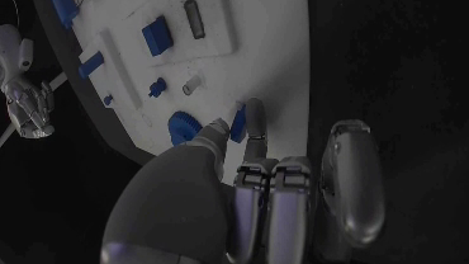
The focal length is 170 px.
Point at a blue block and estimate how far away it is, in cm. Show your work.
Location: (157, 36)
Edges: (152, 22), (163, 51)
Size in the image = sqrt((163 - 152)^2 + (51 - 22)^2) = 31 px
Real size ≈ 2.1 cm
Depth = focal length * real size / size in the image = 170 * 2.1 / 31 = 11.5 cm
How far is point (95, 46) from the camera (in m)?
0.20
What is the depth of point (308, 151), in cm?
14.4
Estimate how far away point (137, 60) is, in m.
0.19
